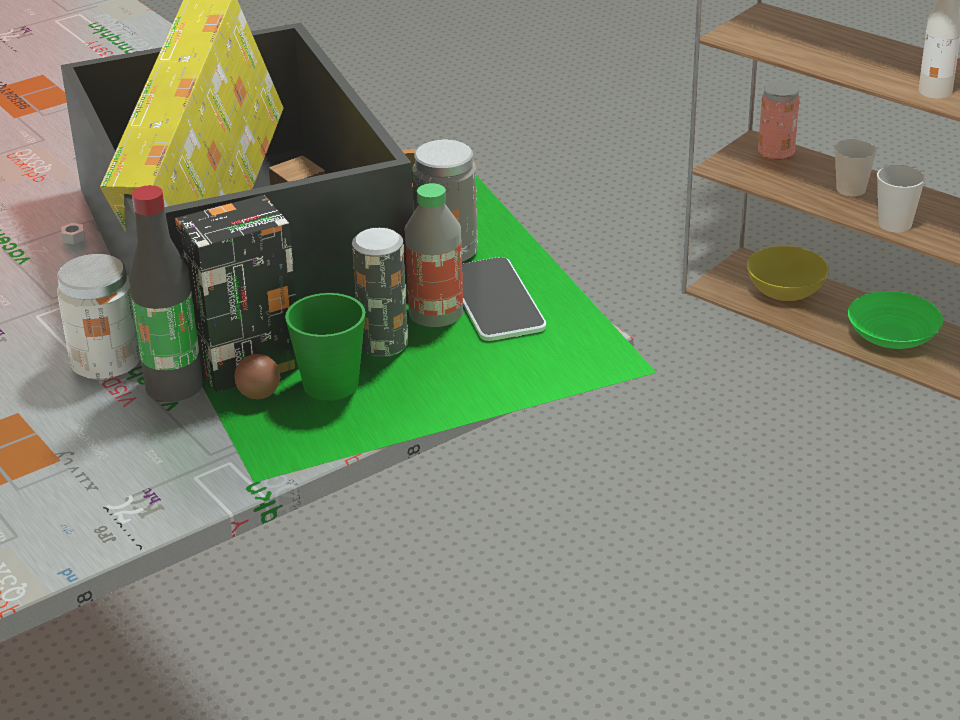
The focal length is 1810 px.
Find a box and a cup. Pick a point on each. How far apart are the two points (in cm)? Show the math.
Box: pixel (239, 285), depth ≈ 183.8 cm
Cup: pixel (327, 343), depth ≈ 182.3 cm
Offset in the image plane ≈ 10.8 cm
Depth offset = 183.8 − 182.3 = 1.5 cm
Distance = √(offset in the image plane² + depth offset²) = √(10.8² + 1.5²) = 10.9 cm
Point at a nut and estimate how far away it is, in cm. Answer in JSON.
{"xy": [73, 233], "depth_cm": 214.4}
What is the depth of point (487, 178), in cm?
422.7
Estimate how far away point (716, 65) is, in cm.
470.4
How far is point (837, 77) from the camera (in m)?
3.33
